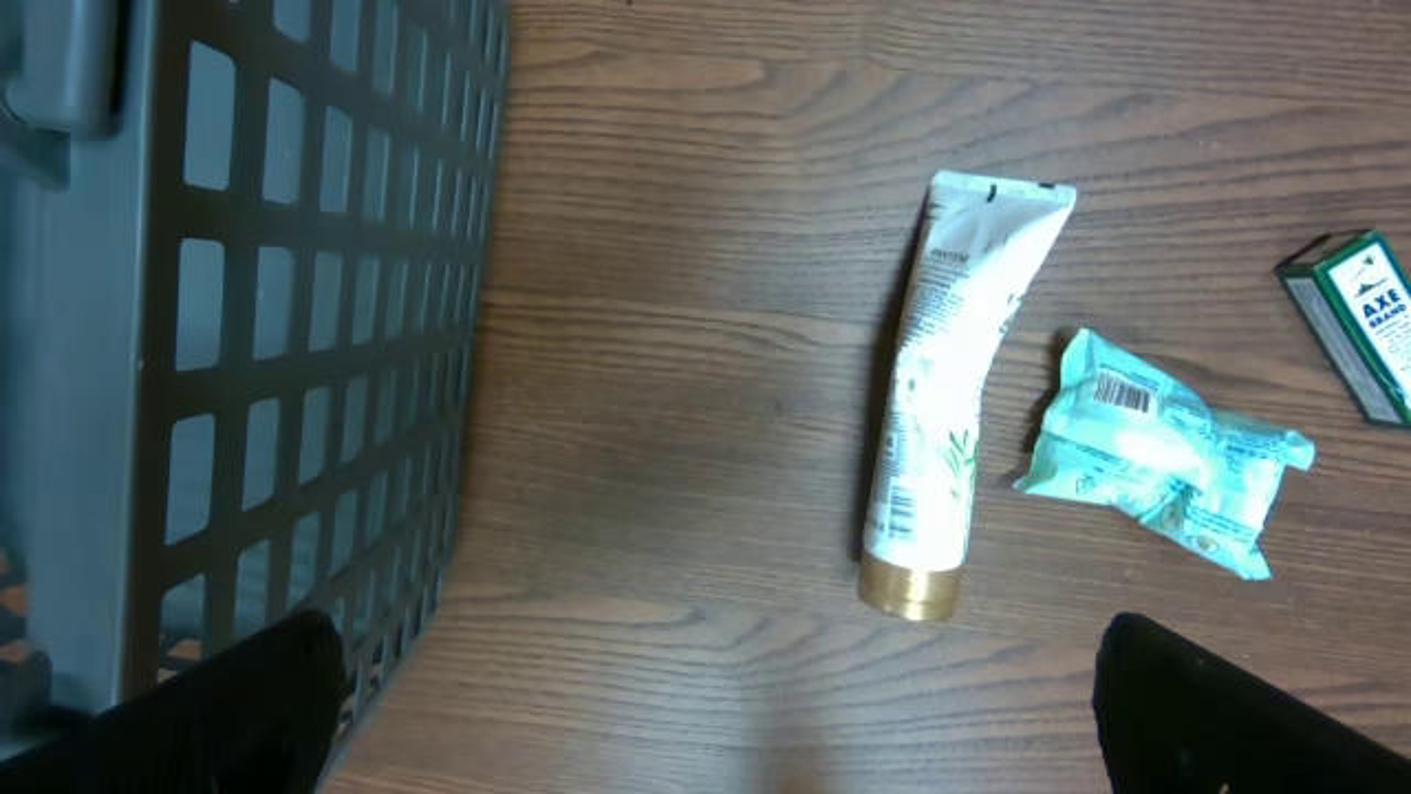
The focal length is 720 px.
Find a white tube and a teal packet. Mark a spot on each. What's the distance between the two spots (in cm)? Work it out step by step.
White tube: pixel (993, 223), depth ~ 30.9 cm
Teal packet: pixel (1154, 455), depth ~ 32.2 cm
Difference in the image plane ~ 12.8 cm
Depth difference = 32.2 - 30.9 = 1.3 cm
Straight-line distance = sqrt(difference in the image plane**2 + depth difference**2) = sqrt(12.8**2 + 1.3**2) = 12.9 cm
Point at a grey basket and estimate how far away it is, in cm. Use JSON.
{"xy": [248, 252], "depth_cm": 15.5}
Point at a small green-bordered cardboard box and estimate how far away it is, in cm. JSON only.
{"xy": [1345, 276], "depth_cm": 31.9}
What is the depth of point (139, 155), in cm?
12.0
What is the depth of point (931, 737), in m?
0.394
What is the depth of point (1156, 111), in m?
0.342
